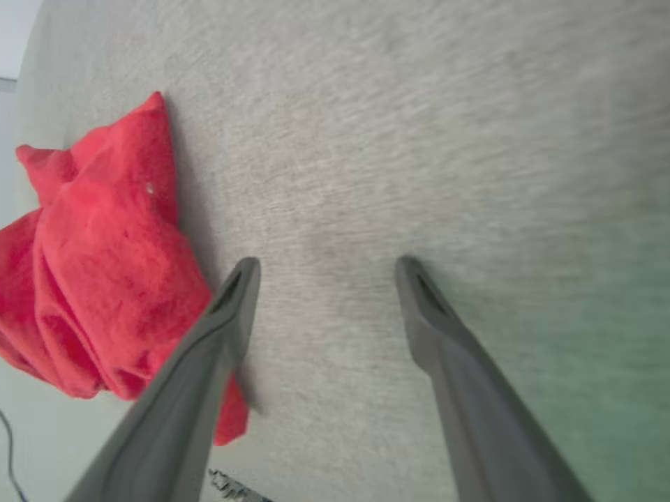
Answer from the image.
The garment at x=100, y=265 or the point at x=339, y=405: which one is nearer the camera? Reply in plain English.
The point at x=339, y=405 is closest.

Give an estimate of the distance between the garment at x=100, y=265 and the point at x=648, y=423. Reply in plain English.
It comes to 20.7 centimeters.

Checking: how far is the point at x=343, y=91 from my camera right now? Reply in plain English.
It's roughly 10.7 centimeters from the lens.

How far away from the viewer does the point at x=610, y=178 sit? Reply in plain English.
It's 7.6 centimeters away.

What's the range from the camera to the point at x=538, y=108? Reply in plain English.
8.1 centimeters from the camera.

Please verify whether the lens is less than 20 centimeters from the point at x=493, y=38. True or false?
true

